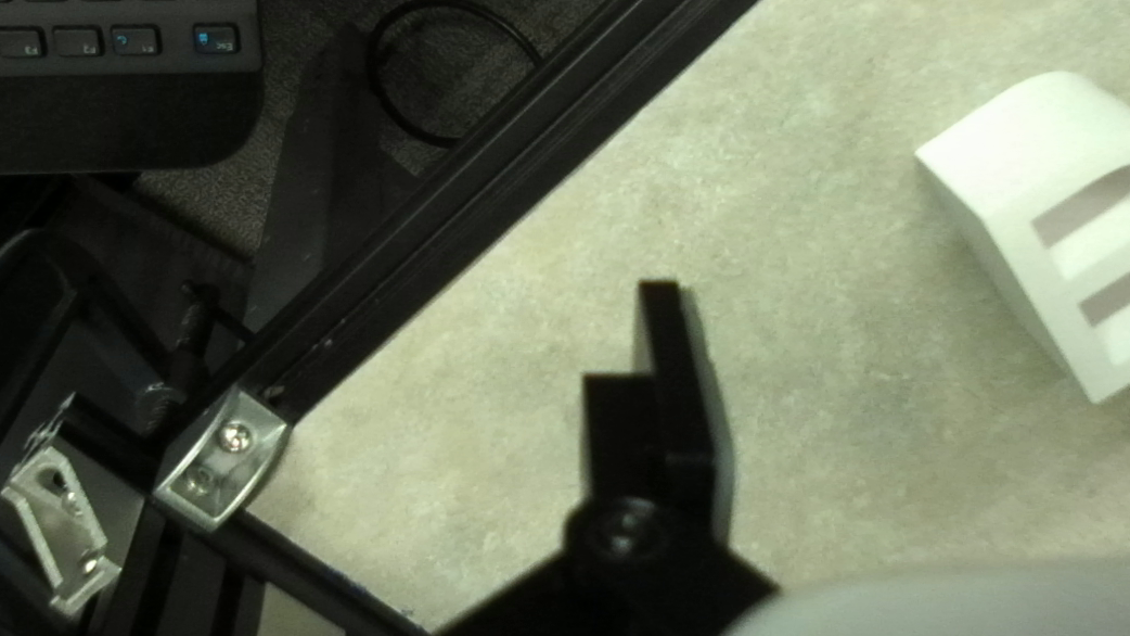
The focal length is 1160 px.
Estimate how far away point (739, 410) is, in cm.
31.9
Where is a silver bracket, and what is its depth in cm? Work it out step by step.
Position in the image: (231, 447)
Edge pixels: (179, 512), (264, 406)
Apparent size = sqrt((264 - 179)^2 + (512 - 406)^2) = 136 px
Real size: about 3.7 cm
Distance = focal length * real size / apparent size = 1160 * 3.7 / 136 = 31.6 cm
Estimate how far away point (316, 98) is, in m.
1.10
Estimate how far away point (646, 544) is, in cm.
10.6
